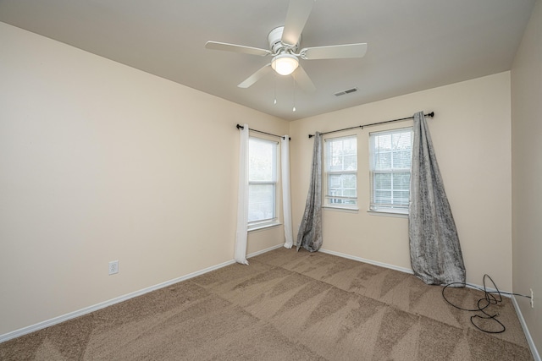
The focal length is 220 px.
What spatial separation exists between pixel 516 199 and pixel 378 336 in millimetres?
2009

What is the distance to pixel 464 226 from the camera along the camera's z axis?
275 cm

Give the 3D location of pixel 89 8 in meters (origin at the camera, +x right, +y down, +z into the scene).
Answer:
(-1.36, -1.28, 1.66)

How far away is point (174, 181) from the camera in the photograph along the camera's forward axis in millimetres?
2850

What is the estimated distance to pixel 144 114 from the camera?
2588 mm

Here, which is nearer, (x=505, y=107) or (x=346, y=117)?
(x=505, y=107)

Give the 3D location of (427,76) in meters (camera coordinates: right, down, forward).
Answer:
(1.86, -1.24, 2.65)

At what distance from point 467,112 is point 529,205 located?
1450 millimetres

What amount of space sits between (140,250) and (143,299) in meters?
0.52

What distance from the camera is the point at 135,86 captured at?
2514mm

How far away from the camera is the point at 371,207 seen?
3.56 meters

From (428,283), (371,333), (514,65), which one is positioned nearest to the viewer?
(371,333)

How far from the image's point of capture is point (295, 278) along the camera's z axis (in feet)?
9.70

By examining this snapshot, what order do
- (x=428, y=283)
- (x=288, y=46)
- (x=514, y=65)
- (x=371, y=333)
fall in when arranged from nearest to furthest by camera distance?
(x=288, y=46) < (x=371, y=333) < (x=514, y=65) < (x=428, y=283)

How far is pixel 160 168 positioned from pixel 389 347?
2871 millimetres

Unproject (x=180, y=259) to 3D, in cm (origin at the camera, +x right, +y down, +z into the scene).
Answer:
(-117, 104, 289)

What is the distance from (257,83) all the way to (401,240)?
297 cm

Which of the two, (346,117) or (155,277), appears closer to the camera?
(155,277)

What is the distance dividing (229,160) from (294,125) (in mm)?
1784

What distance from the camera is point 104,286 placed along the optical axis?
2.28 m

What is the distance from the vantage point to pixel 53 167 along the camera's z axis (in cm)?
202

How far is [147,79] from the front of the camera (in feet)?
8.59

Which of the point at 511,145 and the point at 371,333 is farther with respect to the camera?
the point at 511,145
